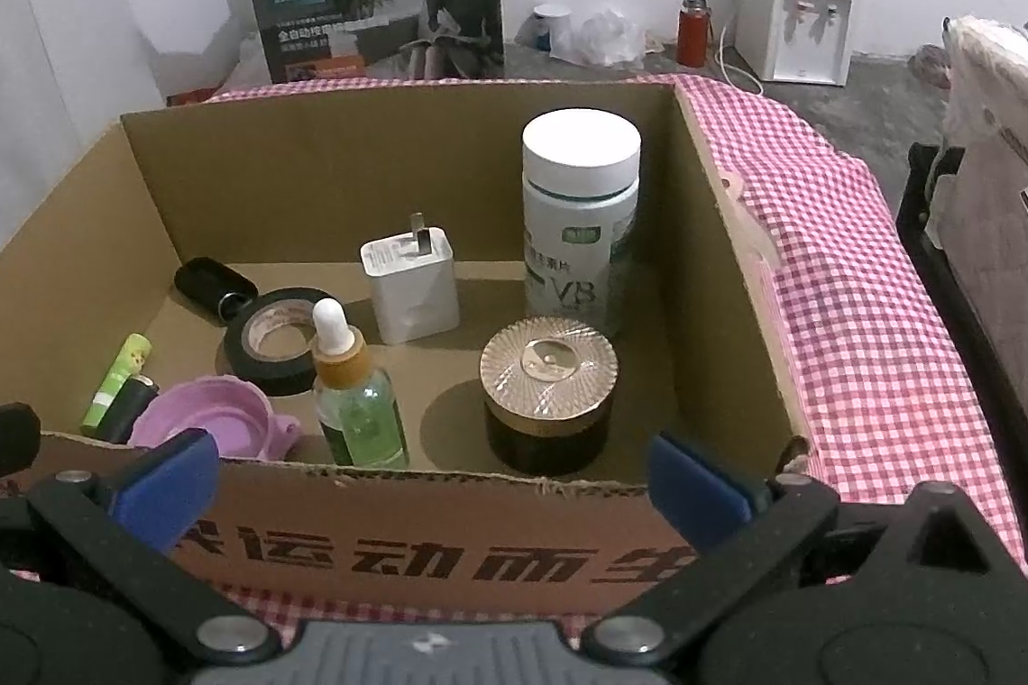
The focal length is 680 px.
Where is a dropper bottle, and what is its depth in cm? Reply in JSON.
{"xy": [358, 413], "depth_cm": 23.2}
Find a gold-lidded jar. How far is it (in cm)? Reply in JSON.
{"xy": [548, 372], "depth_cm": 25.3}
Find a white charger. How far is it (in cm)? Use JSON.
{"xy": [408, 270], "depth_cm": 31.4}
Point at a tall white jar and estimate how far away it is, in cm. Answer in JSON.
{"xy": [579, 157], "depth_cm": 26.3}
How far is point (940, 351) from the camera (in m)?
0.288
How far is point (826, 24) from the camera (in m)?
1.404
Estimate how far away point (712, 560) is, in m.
0.068
